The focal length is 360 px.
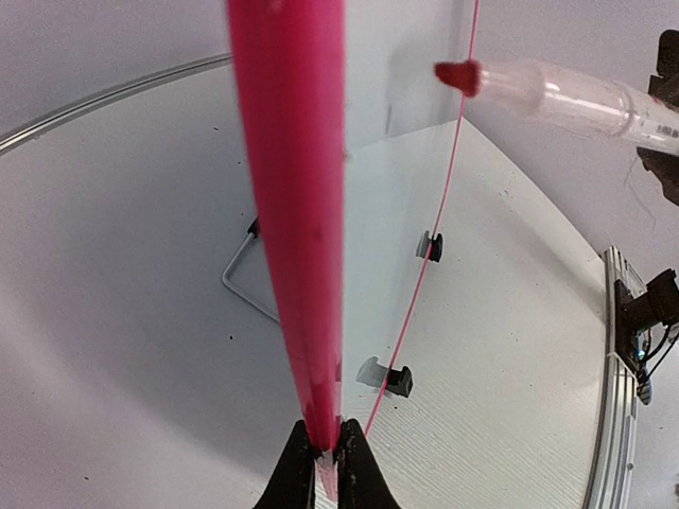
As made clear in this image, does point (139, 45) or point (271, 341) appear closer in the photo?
point (271, 341)

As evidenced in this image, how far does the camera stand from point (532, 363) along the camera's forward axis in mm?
360

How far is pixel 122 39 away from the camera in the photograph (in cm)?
31.0

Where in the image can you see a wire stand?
(226, 278)

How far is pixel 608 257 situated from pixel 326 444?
80.2cm

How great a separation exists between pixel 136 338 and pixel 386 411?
0.196 meters

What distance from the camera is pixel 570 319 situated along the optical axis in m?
0.442

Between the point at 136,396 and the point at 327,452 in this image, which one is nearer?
the point at 327,452

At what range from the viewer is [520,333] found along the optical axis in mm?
379

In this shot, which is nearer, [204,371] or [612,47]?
[204,371]

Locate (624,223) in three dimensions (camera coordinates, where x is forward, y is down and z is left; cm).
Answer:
(58.1, -5.2, -61.4)

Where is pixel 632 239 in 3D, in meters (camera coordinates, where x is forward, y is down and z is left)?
(0.584, -0.019, -0.645)

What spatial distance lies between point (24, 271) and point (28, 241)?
0.027 metres

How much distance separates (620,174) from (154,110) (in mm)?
786

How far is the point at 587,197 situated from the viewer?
0.607m

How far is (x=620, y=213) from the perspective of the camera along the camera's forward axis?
1.895 ft

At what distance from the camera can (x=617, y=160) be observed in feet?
1.746

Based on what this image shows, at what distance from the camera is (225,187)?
32.3cm
